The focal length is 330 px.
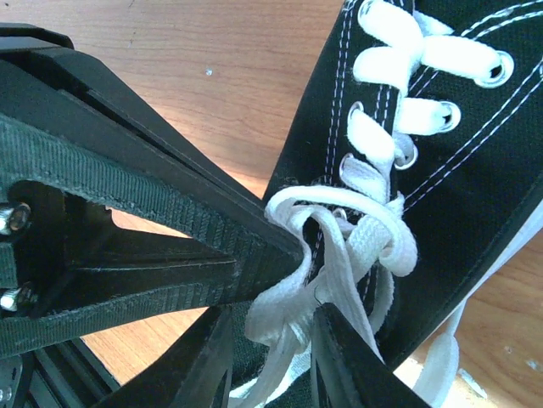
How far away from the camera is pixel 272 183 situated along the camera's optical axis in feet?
0.418

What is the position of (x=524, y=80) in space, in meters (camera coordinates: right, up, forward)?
(0.067, 0.032, 0.087)

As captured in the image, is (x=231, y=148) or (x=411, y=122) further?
(x=231, y=148)

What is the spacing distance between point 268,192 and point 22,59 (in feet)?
0.267

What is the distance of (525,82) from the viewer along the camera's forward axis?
87mm

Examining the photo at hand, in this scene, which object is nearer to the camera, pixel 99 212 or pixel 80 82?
pixel 80 82

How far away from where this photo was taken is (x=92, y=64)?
8.6 cm

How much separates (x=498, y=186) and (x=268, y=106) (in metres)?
0.110

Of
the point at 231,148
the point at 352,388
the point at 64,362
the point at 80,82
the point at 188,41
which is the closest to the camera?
the point at 352,388

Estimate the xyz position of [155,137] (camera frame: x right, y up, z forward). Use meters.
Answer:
(-0.028, 0.016, 0.079)

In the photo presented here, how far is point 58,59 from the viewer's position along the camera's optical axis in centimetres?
7.6

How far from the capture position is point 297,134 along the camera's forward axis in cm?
12.4

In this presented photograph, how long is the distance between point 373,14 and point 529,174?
6.3 centimetres

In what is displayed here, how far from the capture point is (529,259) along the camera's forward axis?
107mm

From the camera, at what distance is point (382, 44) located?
9.7cm

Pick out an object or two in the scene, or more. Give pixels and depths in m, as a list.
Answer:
- half-formed knot (382, 242): 0.088 m

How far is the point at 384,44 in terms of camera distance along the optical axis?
9.6 cm

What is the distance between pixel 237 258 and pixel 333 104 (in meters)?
0.066
